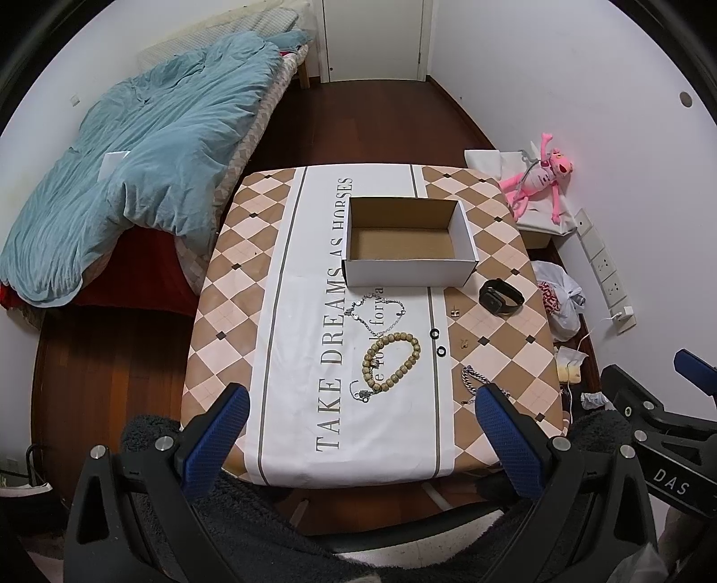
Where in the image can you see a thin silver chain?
(377, 314)

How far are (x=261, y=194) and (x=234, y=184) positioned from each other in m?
0.167

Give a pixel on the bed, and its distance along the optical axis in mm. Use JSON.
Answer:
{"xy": [148, 148], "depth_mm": 370}

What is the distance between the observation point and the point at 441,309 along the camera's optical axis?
0.389 meters

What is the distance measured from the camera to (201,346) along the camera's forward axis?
36.8 centimetres

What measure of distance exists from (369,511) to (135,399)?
2.963 feet

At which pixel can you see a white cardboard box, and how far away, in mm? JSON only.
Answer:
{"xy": [410, 271], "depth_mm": 367}

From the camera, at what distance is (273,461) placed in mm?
300

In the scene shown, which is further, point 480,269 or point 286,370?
point 480,269

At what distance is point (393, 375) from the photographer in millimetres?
344

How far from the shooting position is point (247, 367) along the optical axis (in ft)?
1.166

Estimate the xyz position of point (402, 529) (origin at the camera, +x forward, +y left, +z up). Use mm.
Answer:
(292, -61, -319)

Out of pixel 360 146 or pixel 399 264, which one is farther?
pixel 360 146

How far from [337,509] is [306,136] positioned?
1.755m

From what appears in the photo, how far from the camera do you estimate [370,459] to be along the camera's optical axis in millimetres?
302

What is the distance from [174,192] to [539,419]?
28.01 inches

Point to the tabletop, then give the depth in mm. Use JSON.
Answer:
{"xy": [251, 278], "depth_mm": 418}

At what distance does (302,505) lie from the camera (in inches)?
23.09

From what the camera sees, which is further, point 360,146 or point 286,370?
point 360,146

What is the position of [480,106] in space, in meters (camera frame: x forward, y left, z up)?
(1.194, -0.712, 1.169)

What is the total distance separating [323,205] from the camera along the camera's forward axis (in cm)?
48.6
